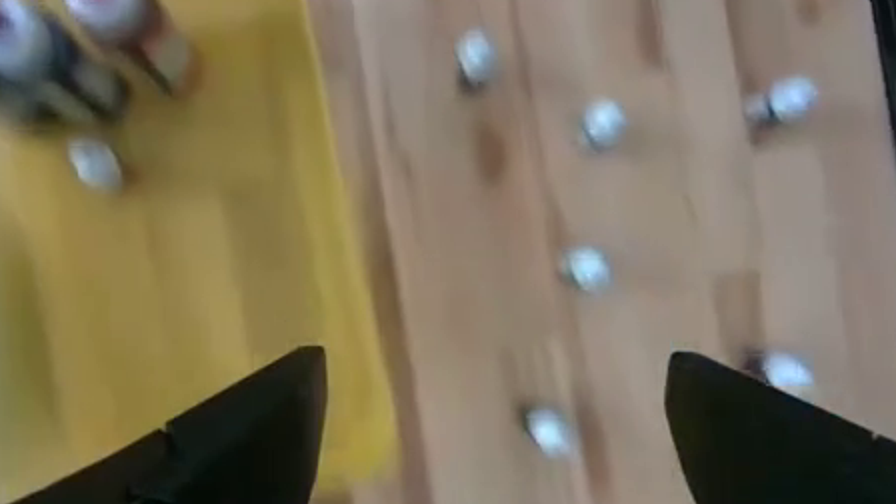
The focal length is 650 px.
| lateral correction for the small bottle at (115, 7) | Left: 0.15 m. |
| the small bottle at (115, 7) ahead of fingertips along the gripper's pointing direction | 0.18 m. |
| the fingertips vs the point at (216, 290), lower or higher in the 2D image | Lower. |
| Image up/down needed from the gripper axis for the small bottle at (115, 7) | Up. |
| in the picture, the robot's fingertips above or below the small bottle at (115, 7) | Below. |
